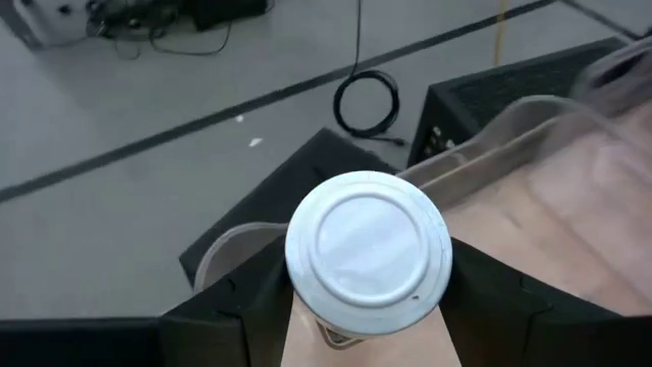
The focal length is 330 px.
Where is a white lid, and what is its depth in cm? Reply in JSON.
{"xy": [370, 253], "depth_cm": 9.0}
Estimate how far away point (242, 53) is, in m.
1.839
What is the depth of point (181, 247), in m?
1.176
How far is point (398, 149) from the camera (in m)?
1.389
